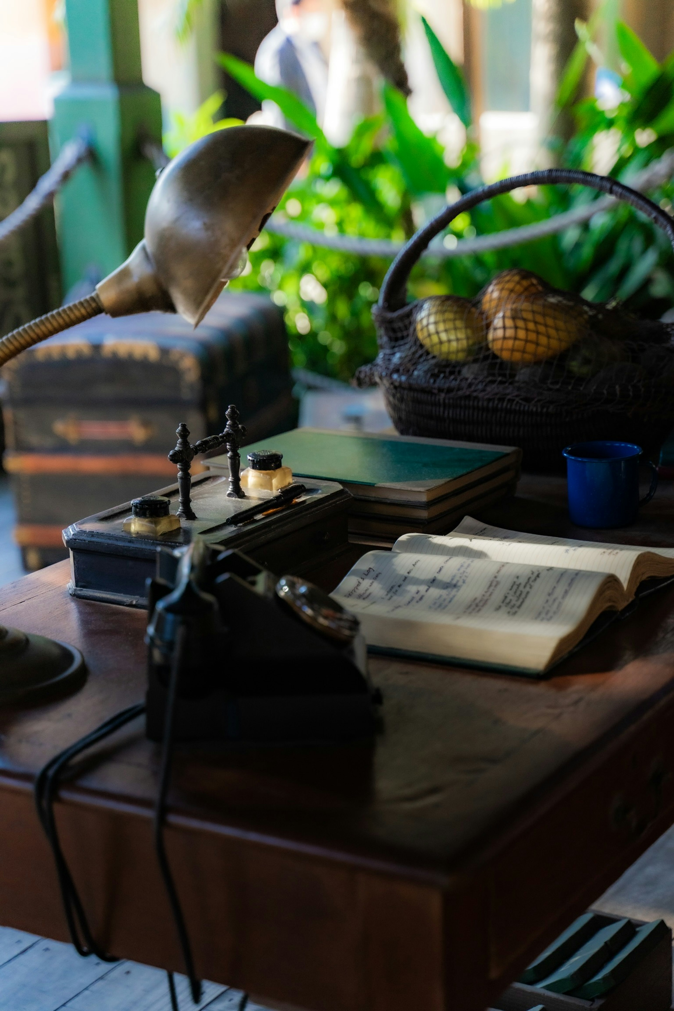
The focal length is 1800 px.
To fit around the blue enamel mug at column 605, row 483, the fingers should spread 0.09 m.
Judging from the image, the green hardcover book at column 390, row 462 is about 0.32 m long.
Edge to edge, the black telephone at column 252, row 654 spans 0.18 m.
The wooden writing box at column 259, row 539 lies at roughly 1.61 m from the camera.
